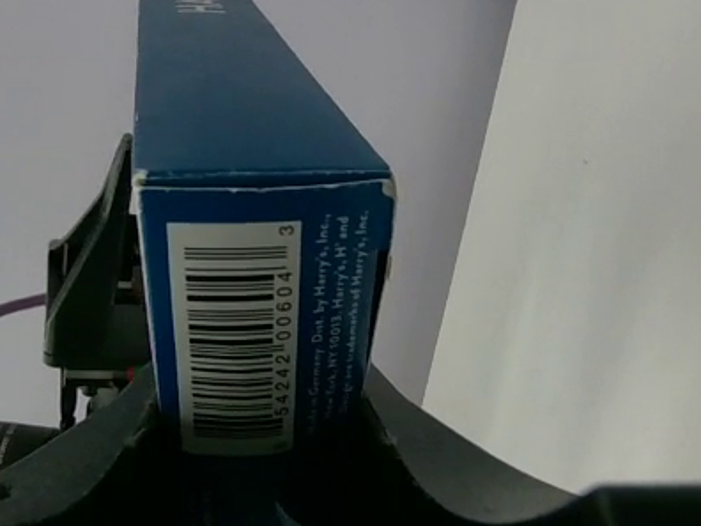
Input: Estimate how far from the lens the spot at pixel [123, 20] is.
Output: ~27.7 in
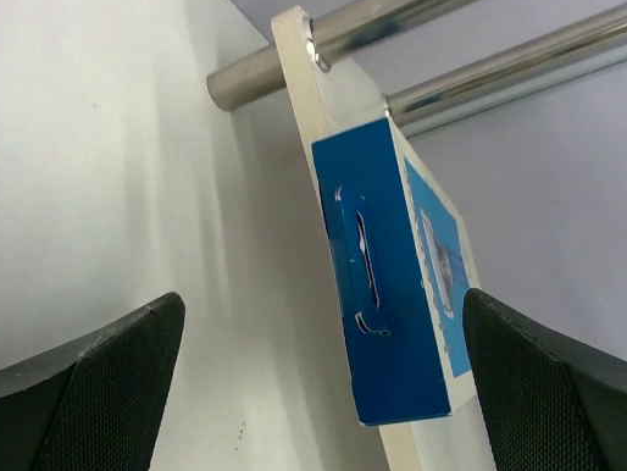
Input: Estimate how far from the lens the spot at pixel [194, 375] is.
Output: ~7.7 in
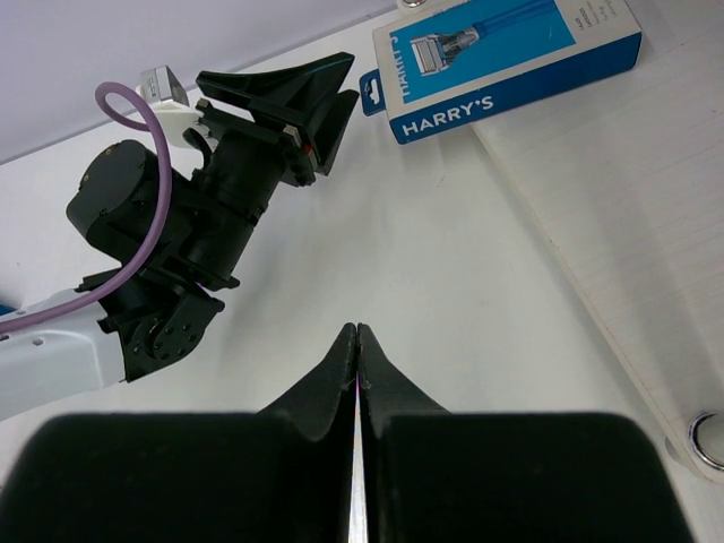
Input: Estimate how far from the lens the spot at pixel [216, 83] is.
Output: ~13.2 in
